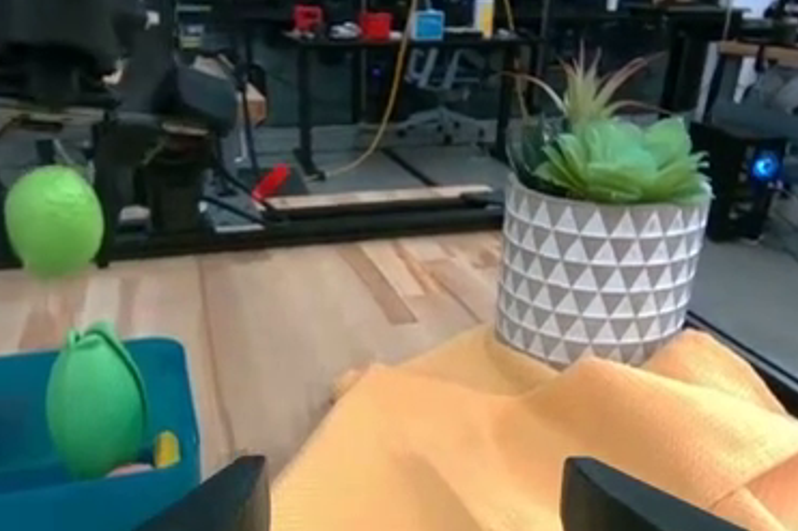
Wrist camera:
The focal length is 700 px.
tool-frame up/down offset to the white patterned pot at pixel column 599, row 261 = down 3.3 cm
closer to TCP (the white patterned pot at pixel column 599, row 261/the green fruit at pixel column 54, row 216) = green fruit
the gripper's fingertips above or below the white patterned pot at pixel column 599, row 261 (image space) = below
